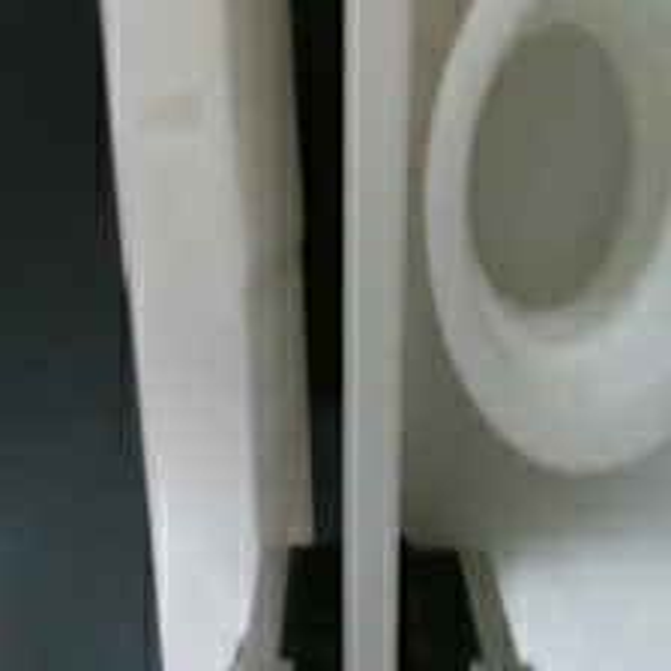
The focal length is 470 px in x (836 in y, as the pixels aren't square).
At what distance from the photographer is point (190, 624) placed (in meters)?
0.086

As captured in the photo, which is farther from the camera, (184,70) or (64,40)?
(64,40)

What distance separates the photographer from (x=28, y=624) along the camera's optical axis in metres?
0.135

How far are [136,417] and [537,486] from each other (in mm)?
98

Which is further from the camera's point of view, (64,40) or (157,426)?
(64,40)

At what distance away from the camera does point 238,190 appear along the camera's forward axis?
0.246 ft

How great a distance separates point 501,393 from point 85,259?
0.318ft

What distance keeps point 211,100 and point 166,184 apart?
11mm

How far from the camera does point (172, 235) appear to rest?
2.99 inches

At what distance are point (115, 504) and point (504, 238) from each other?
0.337 ft

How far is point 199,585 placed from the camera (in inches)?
3.32

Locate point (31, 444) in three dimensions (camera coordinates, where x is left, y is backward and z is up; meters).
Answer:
(0.082, -0.126, -0.017)

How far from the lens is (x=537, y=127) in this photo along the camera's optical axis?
10.3 cm

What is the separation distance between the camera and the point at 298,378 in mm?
99

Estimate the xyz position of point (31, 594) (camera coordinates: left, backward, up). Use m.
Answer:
(0.087, -0.133, -0.042)

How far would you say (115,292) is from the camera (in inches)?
4.45

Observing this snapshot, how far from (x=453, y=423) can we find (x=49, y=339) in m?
0.101

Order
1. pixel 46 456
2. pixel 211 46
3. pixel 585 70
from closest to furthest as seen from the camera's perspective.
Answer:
pixel 211 46 → pixel 585 70 → pixel 46 456

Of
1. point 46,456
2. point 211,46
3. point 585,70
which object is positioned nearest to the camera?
point 211,46

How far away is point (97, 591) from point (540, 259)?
0.400ft

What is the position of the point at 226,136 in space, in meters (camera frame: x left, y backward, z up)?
(0.018, -0.073, 0.017)

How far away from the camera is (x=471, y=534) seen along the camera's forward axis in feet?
0.383

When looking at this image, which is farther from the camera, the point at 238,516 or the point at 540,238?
the point at 540,238
